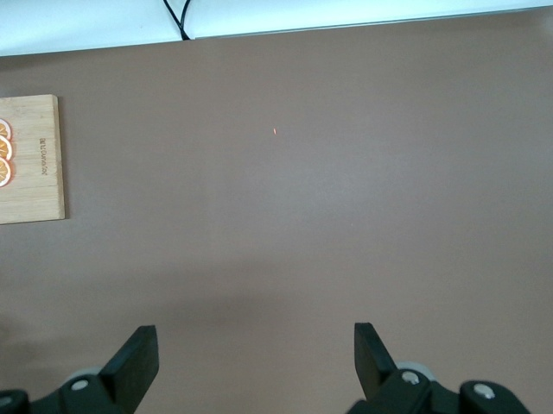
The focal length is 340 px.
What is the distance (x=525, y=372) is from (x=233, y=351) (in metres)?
0.551

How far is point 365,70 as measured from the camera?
2.091 ft

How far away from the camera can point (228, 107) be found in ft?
2.094

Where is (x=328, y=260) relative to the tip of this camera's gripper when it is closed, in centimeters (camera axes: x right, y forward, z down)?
(10.5, 46.8, 4.0)

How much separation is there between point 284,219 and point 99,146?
0.382m

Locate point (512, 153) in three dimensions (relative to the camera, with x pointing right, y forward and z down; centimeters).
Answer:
(44.7, 63.2, -10.4)

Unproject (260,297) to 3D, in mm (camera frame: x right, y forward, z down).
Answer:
(-34, 631, 168)

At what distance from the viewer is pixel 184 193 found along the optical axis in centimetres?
63.6

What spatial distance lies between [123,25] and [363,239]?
0.617 m

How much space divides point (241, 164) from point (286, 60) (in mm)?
217

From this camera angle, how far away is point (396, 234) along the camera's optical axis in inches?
24.86

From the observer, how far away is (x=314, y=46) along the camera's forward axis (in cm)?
63.9

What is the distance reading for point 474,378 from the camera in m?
0.623

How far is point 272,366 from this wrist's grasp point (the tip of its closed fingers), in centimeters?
52.1

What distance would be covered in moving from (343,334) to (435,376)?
19.1cm

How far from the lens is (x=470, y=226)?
2.068 feet

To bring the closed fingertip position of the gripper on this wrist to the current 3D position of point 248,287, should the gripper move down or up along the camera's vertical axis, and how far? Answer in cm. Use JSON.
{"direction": "down", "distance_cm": 9.0}

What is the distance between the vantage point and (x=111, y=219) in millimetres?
636

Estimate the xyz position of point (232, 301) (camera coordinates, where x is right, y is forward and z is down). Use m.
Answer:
(-0.088, 0.631, 0.176)

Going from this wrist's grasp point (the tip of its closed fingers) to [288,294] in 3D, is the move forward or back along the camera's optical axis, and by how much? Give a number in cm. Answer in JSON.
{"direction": "forward", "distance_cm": 46.7}

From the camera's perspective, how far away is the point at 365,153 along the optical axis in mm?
635

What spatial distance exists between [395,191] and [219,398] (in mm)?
516
